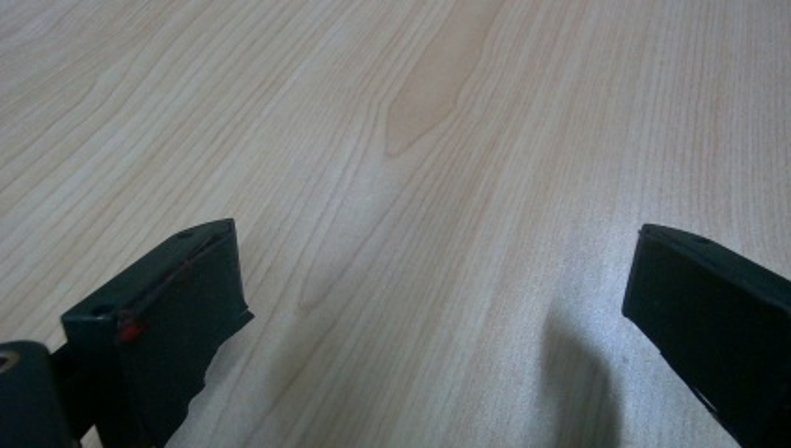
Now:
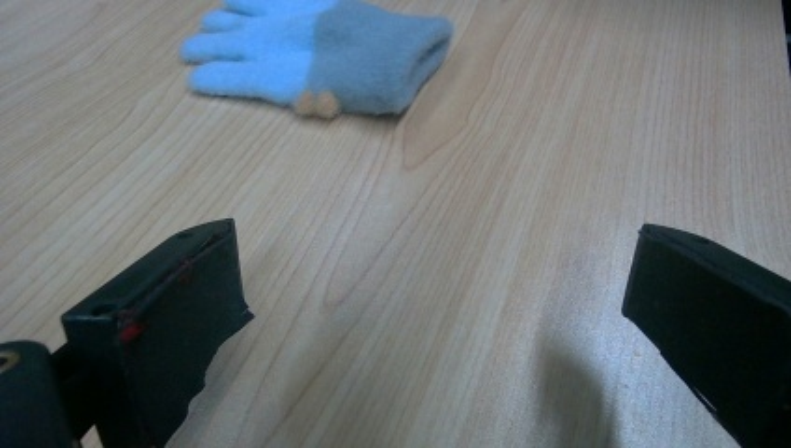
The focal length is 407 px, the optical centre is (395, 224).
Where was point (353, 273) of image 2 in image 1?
[331, 271]
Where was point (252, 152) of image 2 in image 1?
[224, 135]
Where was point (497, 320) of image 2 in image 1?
[481, 323]
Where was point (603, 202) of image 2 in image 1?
[596, 195]
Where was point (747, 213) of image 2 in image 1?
[745, 209]
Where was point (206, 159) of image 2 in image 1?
[174, 143]
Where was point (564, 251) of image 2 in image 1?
[553, 248]
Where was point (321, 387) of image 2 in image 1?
[296, 395]
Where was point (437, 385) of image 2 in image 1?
[417, 393]
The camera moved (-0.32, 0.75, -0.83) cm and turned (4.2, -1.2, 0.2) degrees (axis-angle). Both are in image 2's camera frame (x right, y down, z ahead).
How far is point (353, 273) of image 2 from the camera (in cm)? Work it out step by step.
In image 1: (331, 271)
Lens distortion: small
Corrected for the turn = (331, 271) rotated by (-4.2, 1.2, -0.2) degrees = (339, 302)
Parallax in y = 302 - 273 = 29 px
Pixels from centre = 302 - 224 = 78 px
Depth = (focal length * move down - pixels from centre * move ahead) / parallax = (407 * 0.75 - 78 * (-0.83)) / 29 = (305.25 - (-64.74)) / 29 = 369.99 / 29 = 12.8 cm
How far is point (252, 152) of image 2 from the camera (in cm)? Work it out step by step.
In image 1: (224, 135)
Lens distortion: small
Corrected for the turn = (224, 135) rotated by (-4.2, 1.2, -0.2) degrees = (236, 167)
Parallax in x = 236 - 252 = -16 px
Pixels from centre = 236 - 395 = -159 px
Depth = (focal length * move right - pixels from centre * move ahead) / parallax = (407 * (-0.32) - (-159) * (-0.83)) / (-16) = (-130.24 - 131.97) / (-16) = -262.21 / (-16) = 16.4 cm
